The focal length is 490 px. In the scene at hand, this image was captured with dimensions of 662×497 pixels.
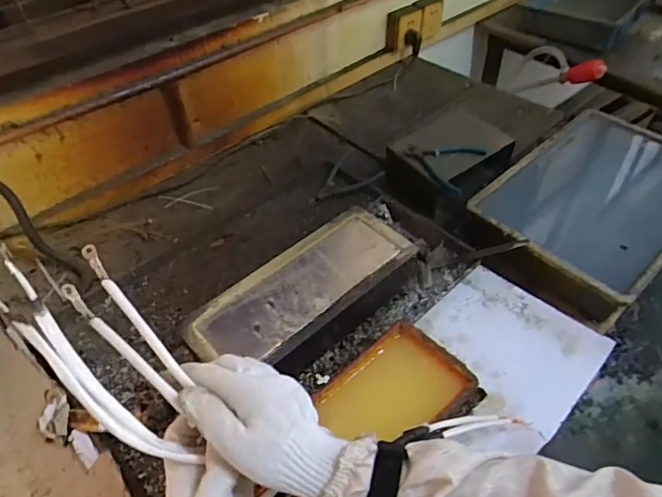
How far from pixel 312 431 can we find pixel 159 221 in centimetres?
68.8

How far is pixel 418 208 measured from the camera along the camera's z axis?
3.103ft

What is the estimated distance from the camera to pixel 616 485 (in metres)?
0.327

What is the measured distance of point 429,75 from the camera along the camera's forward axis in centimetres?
129.4

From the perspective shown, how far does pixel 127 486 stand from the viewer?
0.578m

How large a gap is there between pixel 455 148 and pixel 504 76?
853mm

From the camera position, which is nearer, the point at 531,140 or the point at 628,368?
the point at 531,140

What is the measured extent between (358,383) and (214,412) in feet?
1.217

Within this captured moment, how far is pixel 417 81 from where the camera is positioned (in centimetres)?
129.3

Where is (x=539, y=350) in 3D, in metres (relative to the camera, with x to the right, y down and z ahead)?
(0.313, 0.154, 0.723)

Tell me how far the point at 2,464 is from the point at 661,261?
0.992 m

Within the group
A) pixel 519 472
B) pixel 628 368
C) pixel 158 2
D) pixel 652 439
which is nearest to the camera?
pixel 519 472

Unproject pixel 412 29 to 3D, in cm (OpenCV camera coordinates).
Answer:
(21.9, -58.3, 129.6)

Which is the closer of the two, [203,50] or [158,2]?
[158,2]

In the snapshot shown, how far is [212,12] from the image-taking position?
958mm

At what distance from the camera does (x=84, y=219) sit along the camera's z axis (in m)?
0.963

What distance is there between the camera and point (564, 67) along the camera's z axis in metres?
1.335

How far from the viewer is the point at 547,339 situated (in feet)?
2.406

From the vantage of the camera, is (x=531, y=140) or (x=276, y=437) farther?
(x=531, y=140)

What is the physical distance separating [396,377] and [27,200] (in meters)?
0.734

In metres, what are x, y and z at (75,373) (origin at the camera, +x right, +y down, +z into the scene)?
(-0.183, 0.090, 0.357)

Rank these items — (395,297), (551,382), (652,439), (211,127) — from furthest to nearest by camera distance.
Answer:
(652,439)
(211,127)
(395,297)
(551,382)

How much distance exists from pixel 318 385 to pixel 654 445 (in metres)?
1.292
